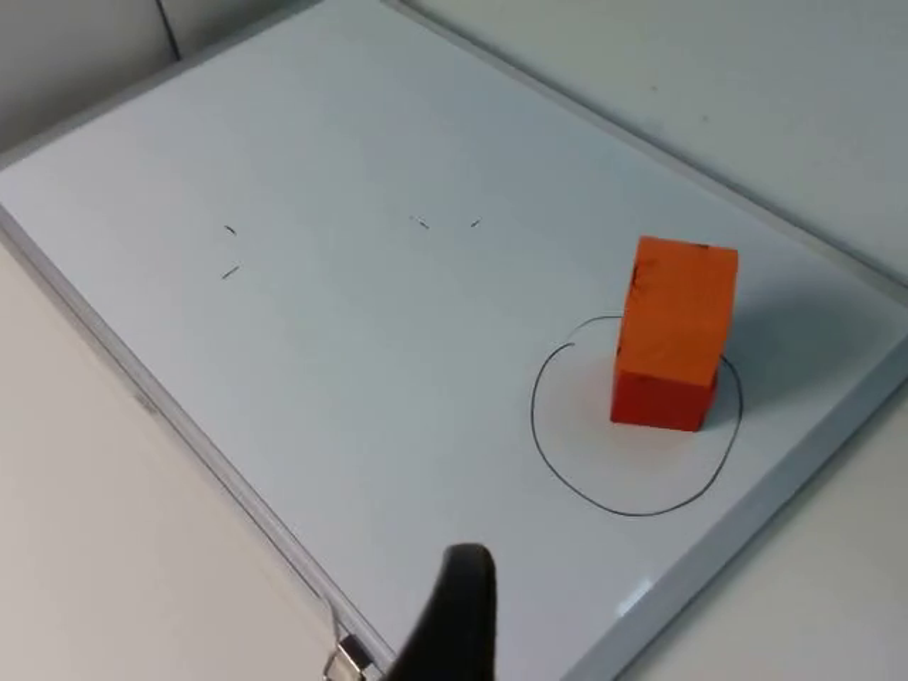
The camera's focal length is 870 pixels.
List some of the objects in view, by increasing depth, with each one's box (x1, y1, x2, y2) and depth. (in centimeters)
- orange block: [611, 237, 738, 431], 41.6 cm
- whiteboard: [0, 0, 908, 681], 57.8 cm

